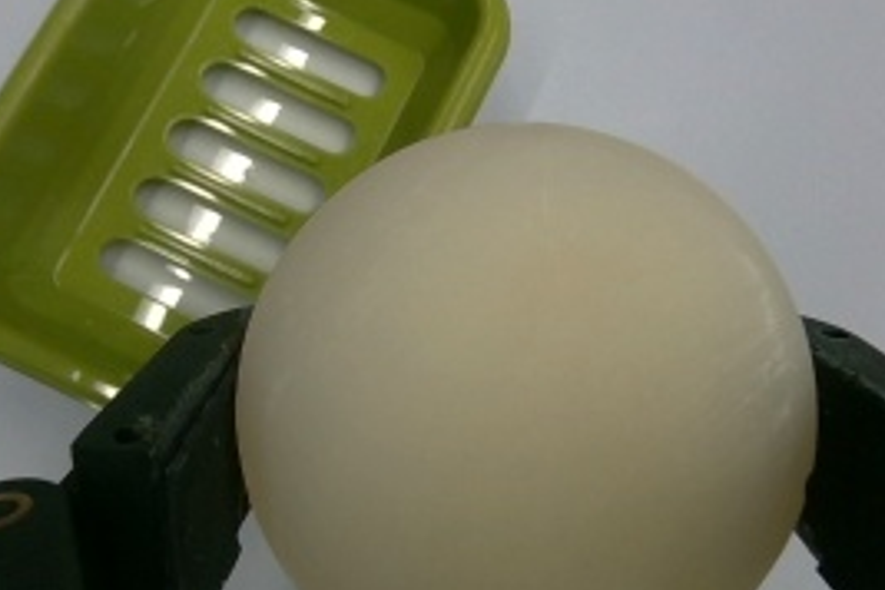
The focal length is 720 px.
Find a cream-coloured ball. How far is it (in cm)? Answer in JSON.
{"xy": [528, 382], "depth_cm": 7.1}
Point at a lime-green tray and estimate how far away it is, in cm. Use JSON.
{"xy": [266, 44], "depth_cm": 19.0}
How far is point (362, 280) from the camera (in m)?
0.075
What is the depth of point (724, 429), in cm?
7.3
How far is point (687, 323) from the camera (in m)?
0.073
